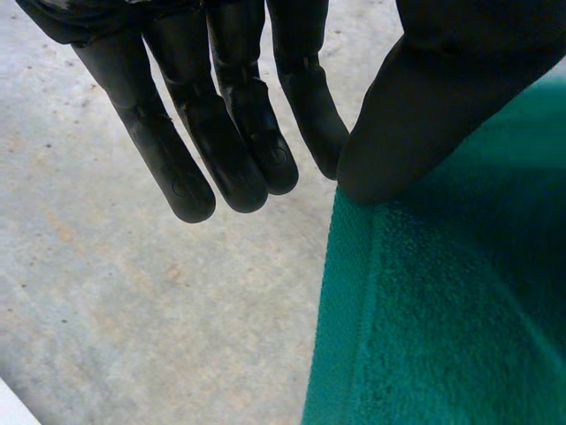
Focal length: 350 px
Question: Quick one: depth of pixel x=0, y=327? Answer in inches.
Answer: roughly 23.5 inches

Question: is the camera less than 10 inches away from pixel x=20, y=197
Answer: no

Question: distance camera pixel x=71, y=331
Answer in inches.
Answer: roughly 24.2 inches

Question: From pixel x=205, y=299, how far is pixel x=20, y=197? Answer in inches.
Answer: roughly 15.2 inches

Question: If you stretched a string from pixel x=151, y=307 straight to pixel x=0, y=327, how long would it be? Answer in inches.
Answer: roughly 9.8 inches

